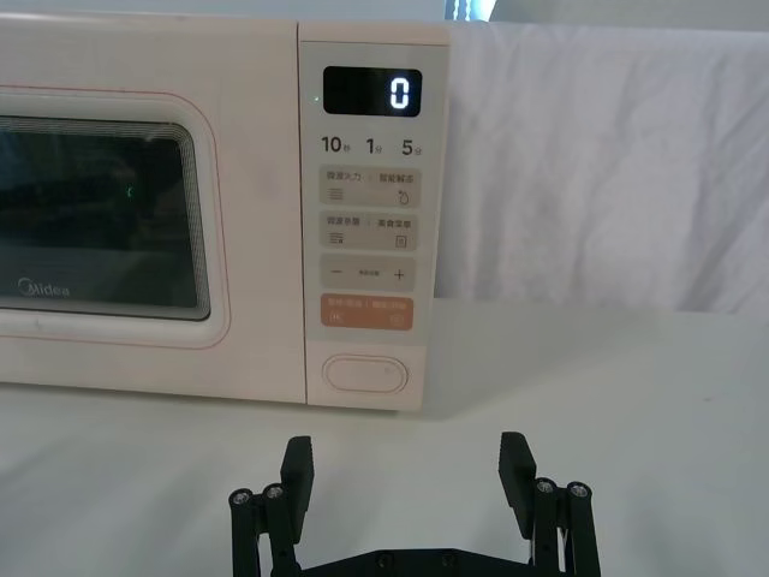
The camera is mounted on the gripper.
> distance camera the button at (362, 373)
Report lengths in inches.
About 12.6 in.
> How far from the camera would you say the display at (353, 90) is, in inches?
Roughly 9.9 in.
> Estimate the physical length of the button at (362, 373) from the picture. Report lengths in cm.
I make the button at (362, 373) about 5.8 cm.
